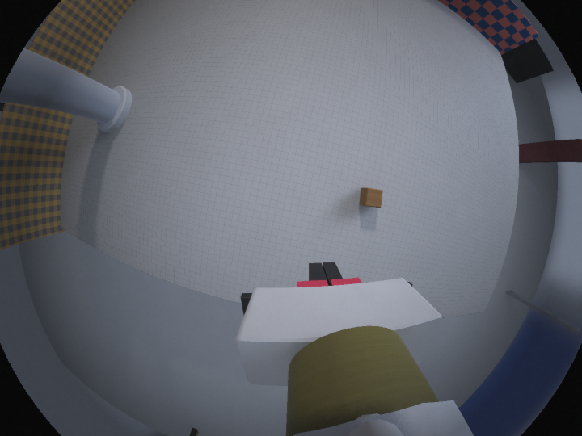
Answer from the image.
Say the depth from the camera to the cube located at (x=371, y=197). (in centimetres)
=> 24.1 centimetres
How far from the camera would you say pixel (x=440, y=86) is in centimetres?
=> 24.0 centimetres
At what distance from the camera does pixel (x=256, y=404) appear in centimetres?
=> 115.8 centimetres
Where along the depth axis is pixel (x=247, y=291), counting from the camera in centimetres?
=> 27.9 centimetres
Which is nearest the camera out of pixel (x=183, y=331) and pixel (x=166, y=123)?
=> pixel (x=166, y=123)
